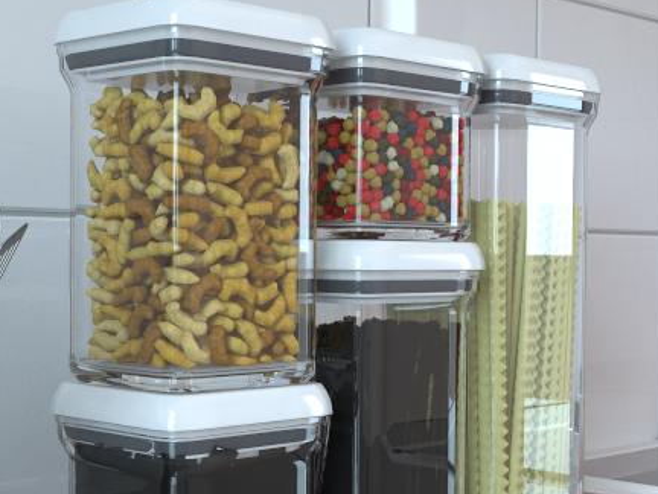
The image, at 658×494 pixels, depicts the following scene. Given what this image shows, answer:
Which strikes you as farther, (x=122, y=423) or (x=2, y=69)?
(x=2, y=69)

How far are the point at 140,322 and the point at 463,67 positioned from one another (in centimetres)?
21

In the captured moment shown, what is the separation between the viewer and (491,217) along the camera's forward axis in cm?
70

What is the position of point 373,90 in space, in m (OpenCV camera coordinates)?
(0.02, -0.07, 0.63)

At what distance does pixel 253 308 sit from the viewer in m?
0.58

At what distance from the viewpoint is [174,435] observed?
1.79ft

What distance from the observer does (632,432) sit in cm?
115

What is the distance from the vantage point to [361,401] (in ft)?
2.06

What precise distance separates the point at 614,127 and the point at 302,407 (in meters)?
0.62

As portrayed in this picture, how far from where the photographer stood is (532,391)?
713mm

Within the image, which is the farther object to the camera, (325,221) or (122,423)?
(325,221)

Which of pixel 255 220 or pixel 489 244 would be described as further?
pixel 489 244

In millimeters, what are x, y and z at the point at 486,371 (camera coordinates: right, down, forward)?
(82, 65, 700)

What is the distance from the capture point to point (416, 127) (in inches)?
25.5

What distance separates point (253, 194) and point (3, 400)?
23 centimetres

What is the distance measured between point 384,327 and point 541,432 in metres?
0.14

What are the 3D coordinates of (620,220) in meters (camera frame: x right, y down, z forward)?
(0.25, -0.02, 1.14)

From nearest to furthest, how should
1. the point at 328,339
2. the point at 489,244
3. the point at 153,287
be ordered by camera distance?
the point at 153,287
the point at 328,339
the point at 489,244

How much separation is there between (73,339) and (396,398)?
15 centimetres

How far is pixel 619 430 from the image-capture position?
114 cm

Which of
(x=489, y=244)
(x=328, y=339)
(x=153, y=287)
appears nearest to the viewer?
(x=153, y=287)

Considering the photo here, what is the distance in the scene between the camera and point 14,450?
0.74m

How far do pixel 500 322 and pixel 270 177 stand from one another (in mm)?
175
